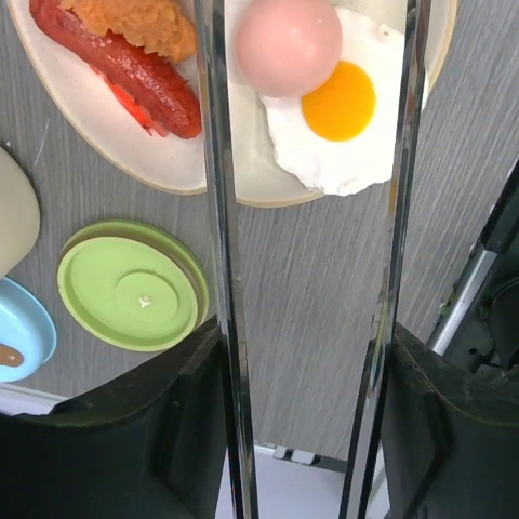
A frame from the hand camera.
If someone accidentally deleted half the image and the green lid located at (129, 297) vanished, which half went, right or left?
left
If one sentence says the green lid is not left of centre and another says the green lid is not right of centre, which sentence is correct, the second or the first?
the second
